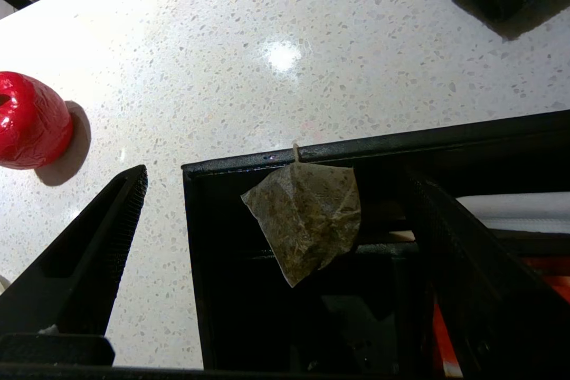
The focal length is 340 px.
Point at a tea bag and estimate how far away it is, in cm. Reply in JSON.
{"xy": [311, 219], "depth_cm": 11.6}
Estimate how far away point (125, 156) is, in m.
0.275
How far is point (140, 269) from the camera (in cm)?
24.7
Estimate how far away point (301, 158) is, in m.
0.123
